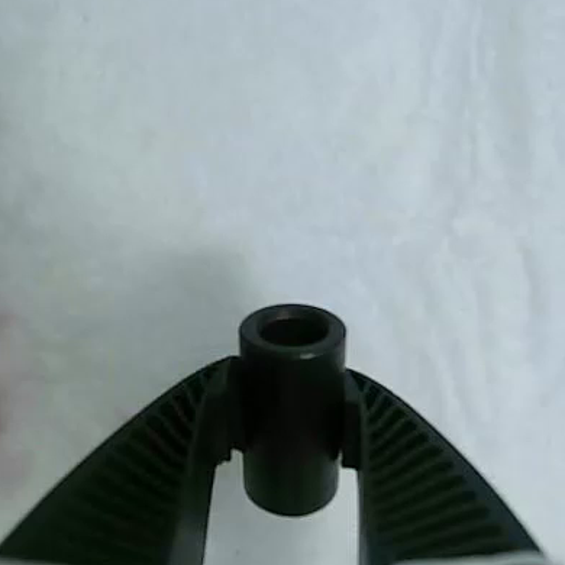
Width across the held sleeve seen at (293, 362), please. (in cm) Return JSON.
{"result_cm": 2}
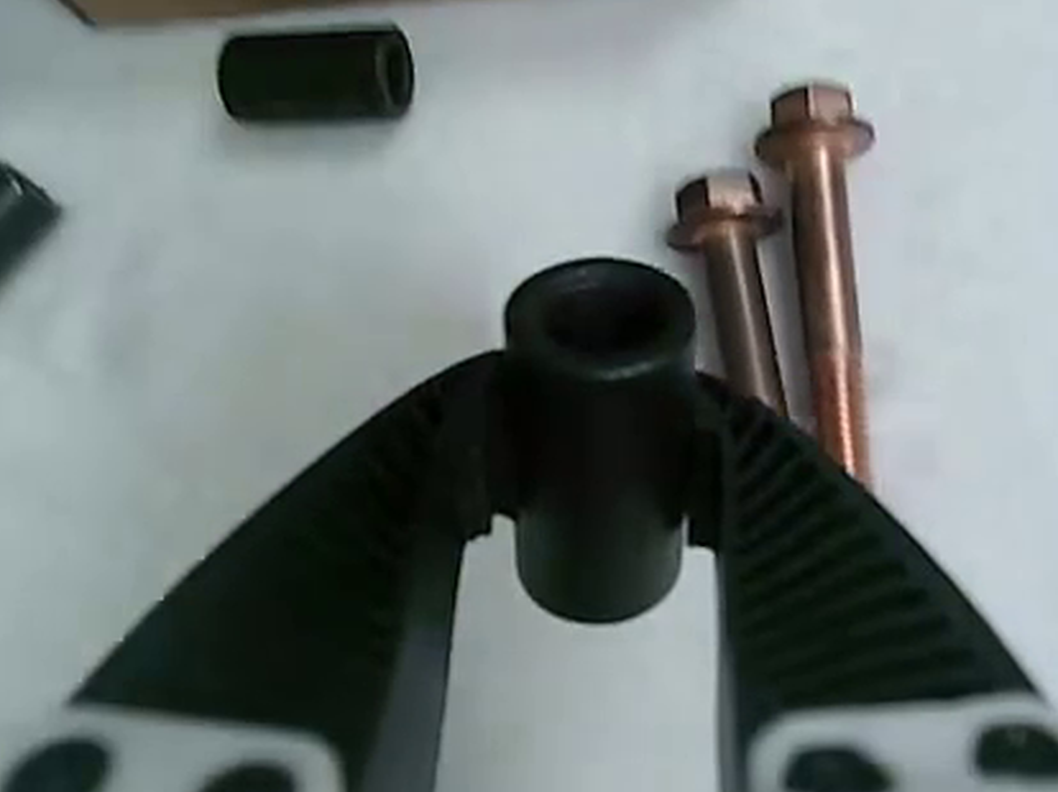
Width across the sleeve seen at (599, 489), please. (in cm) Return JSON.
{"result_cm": 2}
